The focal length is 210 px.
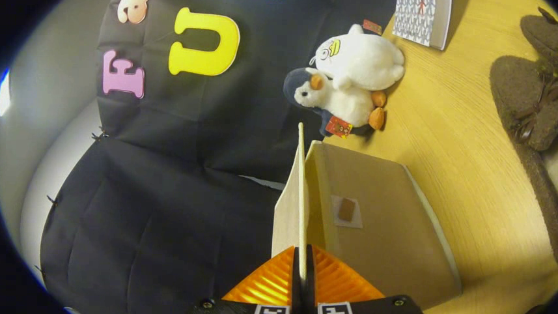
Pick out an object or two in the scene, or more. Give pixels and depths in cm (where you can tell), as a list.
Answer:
- storage box (382, 227): 18.9 cm
- shoes (555, 142)
- desk (454, 135): 22.2 cm

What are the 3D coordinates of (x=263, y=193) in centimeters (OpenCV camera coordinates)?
(-6.9, 18.0, 88.6)

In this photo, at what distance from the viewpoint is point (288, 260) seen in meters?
0.116

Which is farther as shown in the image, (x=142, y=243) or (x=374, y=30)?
(x=142, y=243)

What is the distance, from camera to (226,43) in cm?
58.2

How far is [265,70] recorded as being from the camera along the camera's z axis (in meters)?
0.643

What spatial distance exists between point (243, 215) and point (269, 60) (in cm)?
65.4

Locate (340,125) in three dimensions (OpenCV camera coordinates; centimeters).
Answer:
(12.4, -7.4, 40.9)

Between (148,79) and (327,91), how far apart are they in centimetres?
68.8

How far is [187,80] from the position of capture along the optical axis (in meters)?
0.659

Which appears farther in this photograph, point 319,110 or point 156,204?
point 156,204

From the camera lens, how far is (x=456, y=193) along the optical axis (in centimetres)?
20.2

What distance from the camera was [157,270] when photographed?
51.5cm

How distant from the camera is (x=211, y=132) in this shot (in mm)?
792

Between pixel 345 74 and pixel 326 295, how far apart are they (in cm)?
41.2

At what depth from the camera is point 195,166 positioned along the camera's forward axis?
34.21 inches

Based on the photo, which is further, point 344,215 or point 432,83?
point 432,83

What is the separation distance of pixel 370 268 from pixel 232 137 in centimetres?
73.8
